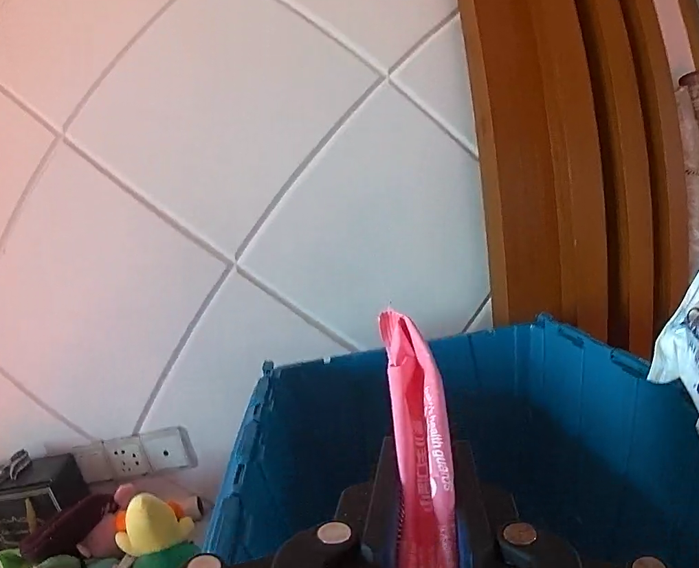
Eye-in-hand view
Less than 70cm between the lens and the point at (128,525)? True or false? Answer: True
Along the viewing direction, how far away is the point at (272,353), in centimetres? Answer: The camera is 71.7cm from the point at (272,353).
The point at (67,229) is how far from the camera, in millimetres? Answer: I'd estimate 620mm.
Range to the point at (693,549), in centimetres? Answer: Roughly 22.4cm from the viewpoint.
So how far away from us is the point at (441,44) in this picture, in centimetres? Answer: I'd say 71.3cm.
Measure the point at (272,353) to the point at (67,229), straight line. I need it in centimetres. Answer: 44.4cm or so.
